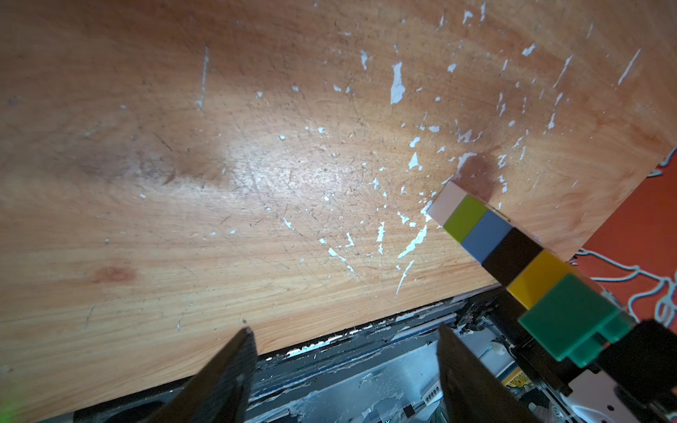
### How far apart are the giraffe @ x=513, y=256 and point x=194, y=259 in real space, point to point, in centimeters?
~19.3 cm

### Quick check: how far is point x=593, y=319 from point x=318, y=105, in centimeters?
~16.6 cm

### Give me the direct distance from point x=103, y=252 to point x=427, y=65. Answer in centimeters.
~18.6 cm

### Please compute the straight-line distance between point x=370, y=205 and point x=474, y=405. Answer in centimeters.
~11.8 cm

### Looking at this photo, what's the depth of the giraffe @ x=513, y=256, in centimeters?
~15.0 cm

